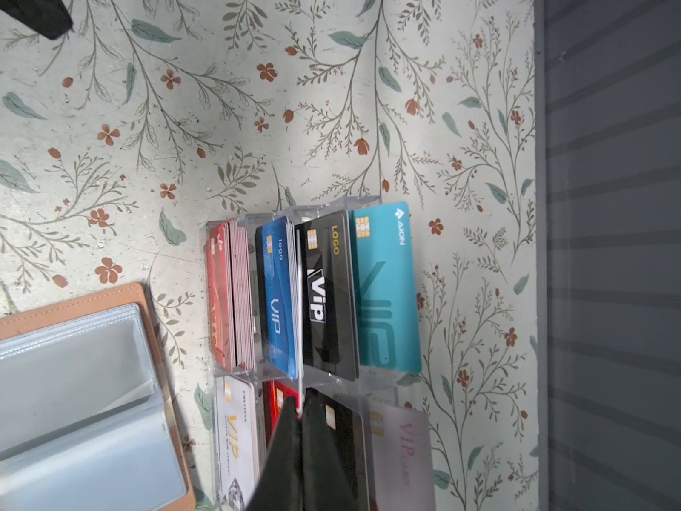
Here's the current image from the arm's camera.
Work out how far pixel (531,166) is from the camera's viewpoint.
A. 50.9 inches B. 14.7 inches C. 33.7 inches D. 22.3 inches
B. 14.7 inches
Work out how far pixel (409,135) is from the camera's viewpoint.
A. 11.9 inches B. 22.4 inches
A. 11.9 inches
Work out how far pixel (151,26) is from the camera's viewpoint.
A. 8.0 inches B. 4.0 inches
A. 8.0 inches
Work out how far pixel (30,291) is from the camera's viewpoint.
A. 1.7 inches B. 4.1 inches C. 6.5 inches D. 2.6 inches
C. 6.5 inches
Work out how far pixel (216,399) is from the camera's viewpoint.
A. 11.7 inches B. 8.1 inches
B. 8.1 inches
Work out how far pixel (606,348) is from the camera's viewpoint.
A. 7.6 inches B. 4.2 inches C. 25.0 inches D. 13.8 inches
D. 13.8 inches
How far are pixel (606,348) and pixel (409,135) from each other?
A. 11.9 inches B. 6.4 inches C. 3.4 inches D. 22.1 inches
A. 11.9 inches
